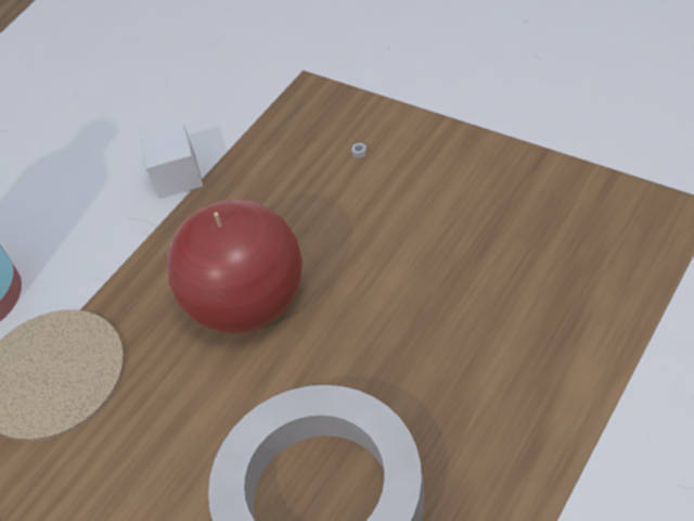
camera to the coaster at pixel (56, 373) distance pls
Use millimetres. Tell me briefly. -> 585 millimeters.
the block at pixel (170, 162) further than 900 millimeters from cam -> no
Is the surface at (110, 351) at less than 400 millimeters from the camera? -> no
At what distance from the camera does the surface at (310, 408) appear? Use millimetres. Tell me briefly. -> Roughly 520 millimeters from the viewpoint.
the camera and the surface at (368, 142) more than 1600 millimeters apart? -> no
